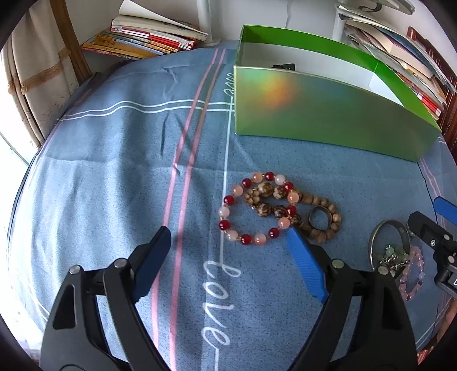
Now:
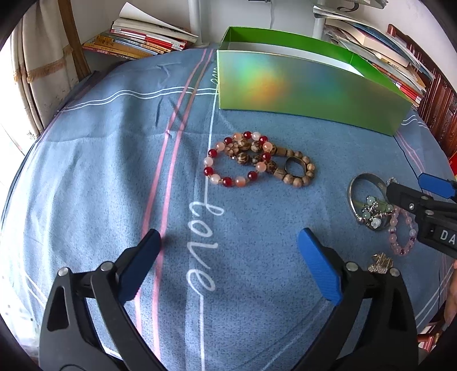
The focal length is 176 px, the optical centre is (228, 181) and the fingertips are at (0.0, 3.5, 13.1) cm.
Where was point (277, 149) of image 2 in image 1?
[302, 196]
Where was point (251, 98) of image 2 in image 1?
[273, 123]
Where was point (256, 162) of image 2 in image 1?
[279, 217]
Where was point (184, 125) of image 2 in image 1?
[195, 156]
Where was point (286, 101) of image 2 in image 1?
[313, 128]
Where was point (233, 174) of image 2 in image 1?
[251, 227]
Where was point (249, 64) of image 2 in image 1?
[270, 83]
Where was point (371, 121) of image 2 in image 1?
[396, 148]
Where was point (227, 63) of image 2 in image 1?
[246, 81]
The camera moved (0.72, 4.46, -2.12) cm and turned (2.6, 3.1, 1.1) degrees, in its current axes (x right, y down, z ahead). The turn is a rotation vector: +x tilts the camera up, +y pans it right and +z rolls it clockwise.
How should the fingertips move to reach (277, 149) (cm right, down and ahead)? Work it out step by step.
Same point in image 1: (302, 196)
Lens distortion: small
Without the rotation = (302, 196) rotated by (-2.6, -3.1, -1.1) degrees = (292, 202)
Disparity in y = 202 - 149 = 53 px
Pixels from centre = 202 - 181 = 21 px
Depth = (focal length · move down - pixels from centre · move ahead) / disparity = (176 · 4.46 - 21 · (-2.12)) / 53 = (784.96 - (-44.52)) / 53 = 829.48 / 53 = 15.7 cm
Right of the camera ≈ 4.5 cm
Down from the camera ≈ -3.0 cm
Offset = (right, down, depth) - fingertips = (4.5, -3.0, 15.7) - (0.0, 3.5, 13.1) = (4.5, -6.5, 2.6) cm
Between the fingers? no
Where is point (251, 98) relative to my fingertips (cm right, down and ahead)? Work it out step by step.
Same point in image 1: (273, 123)
Lens distortion: too large to triangulate
Estimated depth ≈ 17.5 cm
Right of the camera ≈ 2.5 cm
Down from the camera ≈ -8.9 cm
Offset = (right, down, depth) - fingertips = (2.5, -8.9, 17.5) - (0.0, 3.5, 13.1) = (2.5, -12.4, 4.4) cm
Between the fingers? no
